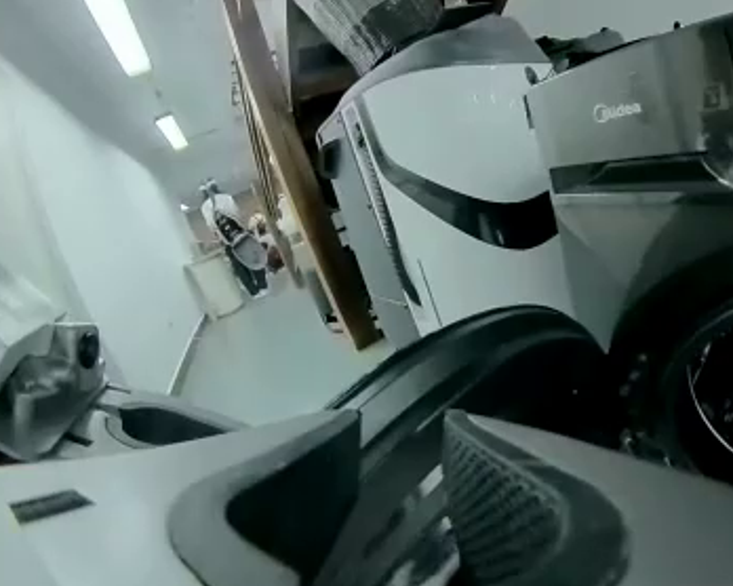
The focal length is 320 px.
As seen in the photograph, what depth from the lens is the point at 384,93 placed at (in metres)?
0.614

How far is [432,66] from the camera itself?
521 millimetres

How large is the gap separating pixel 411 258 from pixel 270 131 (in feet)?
3.579

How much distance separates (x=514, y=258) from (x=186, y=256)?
4.674 meters

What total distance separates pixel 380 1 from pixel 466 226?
646 millimetres

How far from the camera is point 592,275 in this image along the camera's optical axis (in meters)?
0.307

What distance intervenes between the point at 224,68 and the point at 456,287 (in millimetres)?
3541

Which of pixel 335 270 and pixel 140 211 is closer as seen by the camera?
pixel 335 270

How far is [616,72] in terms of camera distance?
17.3 cm

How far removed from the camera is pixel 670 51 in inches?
4.95

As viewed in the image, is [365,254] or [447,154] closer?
[447,154]

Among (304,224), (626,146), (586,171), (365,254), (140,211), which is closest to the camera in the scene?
(626,146)

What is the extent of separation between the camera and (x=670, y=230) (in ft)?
0.640

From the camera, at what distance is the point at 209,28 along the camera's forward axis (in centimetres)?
205.5

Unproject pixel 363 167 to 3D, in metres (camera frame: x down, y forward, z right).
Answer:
(-0.322, 0.786, -0.013)

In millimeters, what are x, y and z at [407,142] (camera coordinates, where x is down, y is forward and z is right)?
(-322, 630, 83)

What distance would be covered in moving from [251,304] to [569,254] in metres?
3.888

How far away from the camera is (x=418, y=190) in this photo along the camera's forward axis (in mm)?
663

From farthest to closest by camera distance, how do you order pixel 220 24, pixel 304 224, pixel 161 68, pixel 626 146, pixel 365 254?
1. pixel 161 68
2. pixel 220 24
3. pixel 304 224
4. pixel 365 254
5. pixel 626 146

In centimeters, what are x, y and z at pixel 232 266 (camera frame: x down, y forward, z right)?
(-31.7, 402.0, -172.4)

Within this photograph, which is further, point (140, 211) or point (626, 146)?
point (140, 211)

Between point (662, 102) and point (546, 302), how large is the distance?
0.544 m

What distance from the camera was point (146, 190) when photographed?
3.739m
